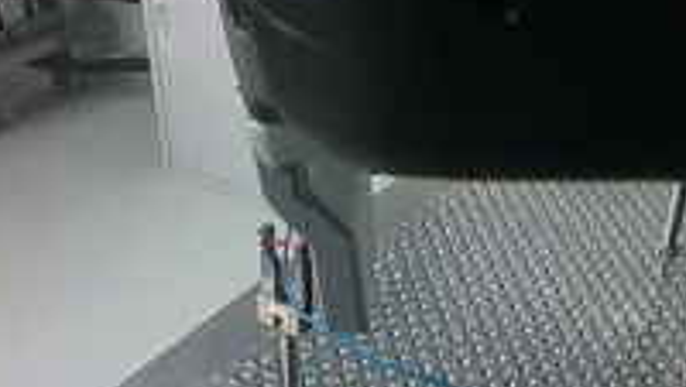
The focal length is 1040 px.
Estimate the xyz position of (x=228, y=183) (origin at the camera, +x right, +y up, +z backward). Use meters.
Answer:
(-0.234, 0.020, -2.193)

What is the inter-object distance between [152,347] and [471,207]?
40.95 inches

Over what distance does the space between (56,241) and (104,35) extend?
657 millimetres

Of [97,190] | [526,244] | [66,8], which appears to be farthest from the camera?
[66,8]

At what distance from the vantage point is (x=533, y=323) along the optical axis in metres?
0.78

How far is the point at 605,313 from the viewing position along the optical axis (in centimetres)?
79.3

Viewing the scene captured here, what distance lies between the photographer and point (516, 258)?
33.65 inches

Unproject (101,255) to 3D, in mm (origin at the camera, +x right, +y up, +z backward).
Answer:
(-456, -120, -2061)

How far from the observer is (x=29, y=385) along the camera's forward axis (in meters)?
1.76

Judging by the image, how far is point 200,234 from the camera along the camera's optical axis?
6.945ft

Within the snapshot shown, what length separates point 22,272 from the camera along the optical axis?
2.02 meters

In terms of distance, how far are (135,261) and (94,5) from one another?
764 mm

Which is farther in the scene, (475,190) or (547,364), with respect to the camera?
(475,190)

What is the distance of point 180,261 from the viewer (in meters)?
2.04

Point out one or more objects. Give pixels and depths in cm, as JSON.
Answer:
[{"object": "post", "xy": [289, 385], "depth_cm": 65.1}]

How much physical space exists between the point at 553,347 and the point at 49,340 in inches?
50.51

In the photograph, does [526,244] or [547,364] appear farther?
[526,244]

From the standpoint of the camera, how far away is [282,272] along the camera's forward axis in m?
0.61
